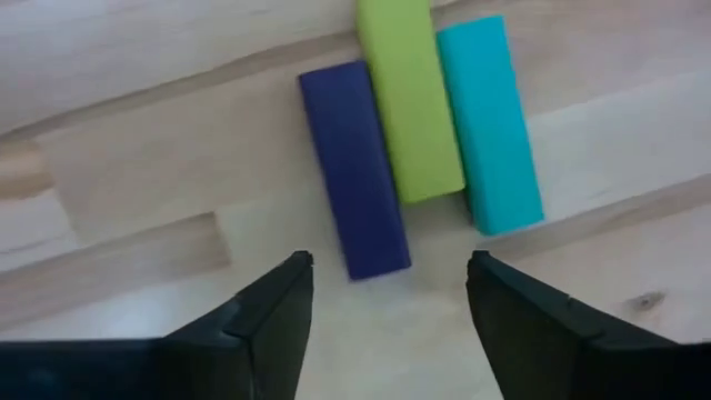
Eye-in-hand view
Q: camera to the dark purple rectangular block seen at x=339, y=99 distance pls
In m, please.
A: 0.12
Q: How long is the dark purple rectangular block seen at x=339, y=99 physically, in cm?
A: 7
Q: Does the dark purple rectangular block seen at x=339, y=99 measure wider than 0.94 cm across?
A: yes
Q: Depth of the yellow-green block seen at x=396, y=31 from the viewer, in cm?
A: 12
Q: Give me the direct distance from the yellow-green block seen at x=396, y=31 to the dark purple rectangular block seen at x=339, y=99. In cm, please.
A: 3
